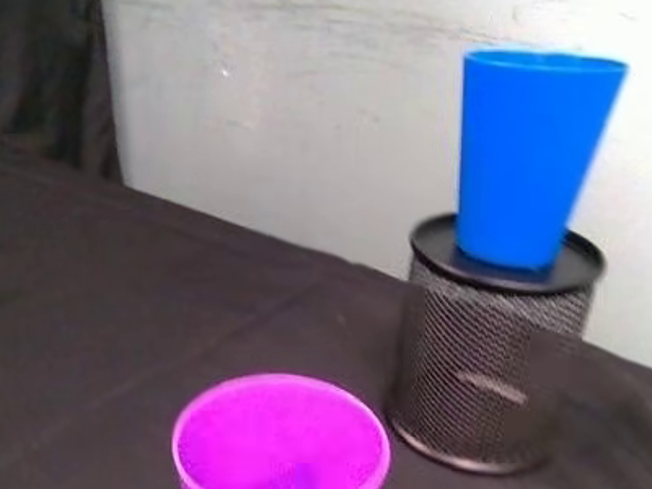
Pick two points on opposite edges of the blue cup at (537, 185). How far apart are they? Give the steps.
Physical span ≈ 9.3 cm
Opposite edges: (532, 267), (546, 54)
Span in pixels = √((546 − 532)² + (267 − 54)²) = 213 px
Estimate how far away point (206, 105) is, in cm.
93.7
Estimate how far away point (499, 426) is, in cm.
28.7
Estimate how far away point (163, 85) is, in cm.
97.9
